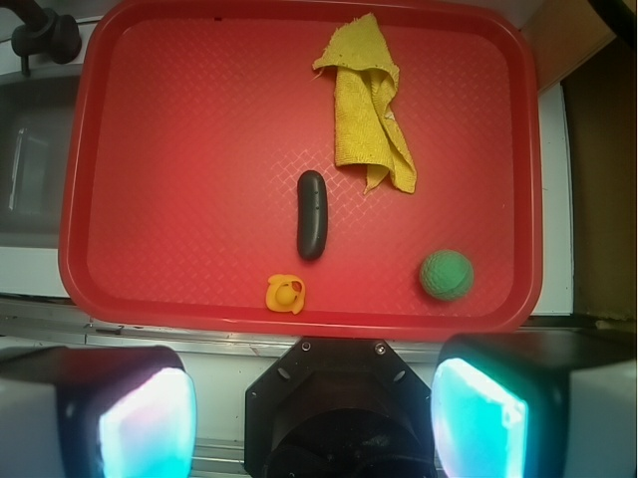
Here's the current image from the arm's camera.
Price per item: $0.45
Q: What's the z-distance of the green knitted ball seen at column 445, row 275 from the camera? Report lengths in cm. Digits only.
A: 24.7
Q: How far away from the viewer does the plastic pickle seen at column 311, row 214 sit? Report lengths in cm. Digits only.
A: 26.6
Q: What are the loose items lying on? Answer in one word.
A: Tray
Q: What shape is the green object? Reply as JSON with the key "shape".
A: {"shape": "sphere"}
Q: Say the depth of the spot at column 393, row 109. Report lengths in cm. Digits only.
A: 28.9
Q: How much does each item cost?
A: $0.45 per item
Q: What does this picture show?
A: A view from above of a red tray holding a yellow cloth, a dark sausage-shaped object, a green ball and a small yellow-orange object, with parts of a gripper at the bottom edge.
